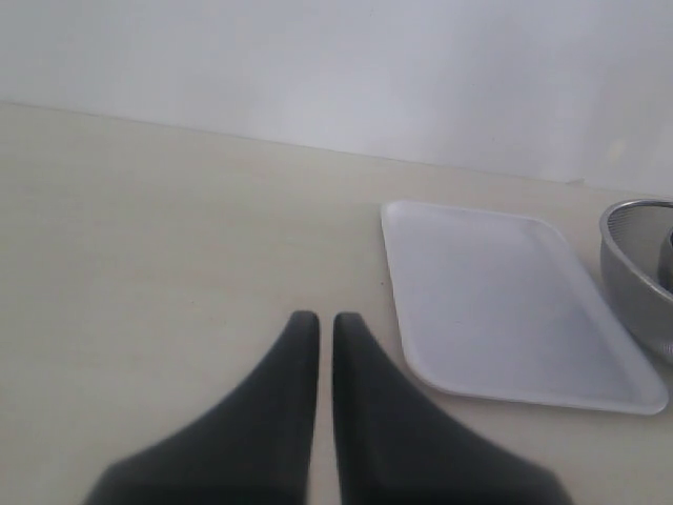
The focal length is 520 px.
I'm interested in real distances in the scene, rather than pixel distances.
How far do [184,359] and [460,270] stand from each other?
25.8cm

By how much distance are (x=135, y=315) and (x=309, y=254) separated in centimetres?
15.8

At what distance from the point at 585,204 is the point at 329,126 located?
0.337m

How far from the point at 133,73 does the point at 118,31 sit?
4.8 centimetres

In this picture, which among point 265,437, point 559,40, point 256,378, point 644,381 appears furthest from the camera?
point 559,40

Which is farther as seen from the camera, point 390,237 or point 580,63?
point 580,63

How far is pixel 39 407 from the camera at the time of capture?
0.984 ft

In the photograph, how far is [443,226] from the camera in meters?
0.545

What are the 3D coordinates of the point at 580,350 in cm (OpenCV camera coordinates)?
(19.1, 9.5, 40.6)

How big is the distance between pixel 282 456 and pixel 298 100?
619 mm

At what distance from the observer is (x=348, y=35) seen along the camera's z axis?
605mm

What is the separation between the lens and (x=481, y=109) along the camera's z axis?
2.155 ft

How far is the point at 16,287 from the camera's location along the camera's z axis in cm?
37.9

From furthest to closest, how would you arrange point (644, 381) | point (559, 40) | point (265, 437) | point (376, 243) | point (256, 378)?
point (559, 40) > point (376, 243) > point (644, 381) > point (256, 378) > point (265, 437)

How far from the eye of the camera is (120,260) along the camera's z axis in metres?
0.420

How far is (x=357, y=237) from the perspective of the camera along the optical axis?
1.651 ft

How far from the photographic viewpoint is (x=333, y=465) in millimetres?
295

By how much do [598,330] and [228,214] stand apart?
0.343 m

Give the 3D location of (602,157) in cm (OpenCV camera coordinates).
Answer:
(35.4, -9.5, 69.2)

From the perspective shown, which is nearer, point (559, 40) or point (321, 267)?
point (321, 267)

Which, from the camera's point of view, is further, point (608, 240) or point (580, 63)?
point (580, 63)

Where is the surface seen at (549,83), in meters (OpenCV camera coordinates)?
(0.262, -0.178, 0.637)

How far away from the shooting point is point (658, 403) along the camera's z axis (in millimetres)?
366
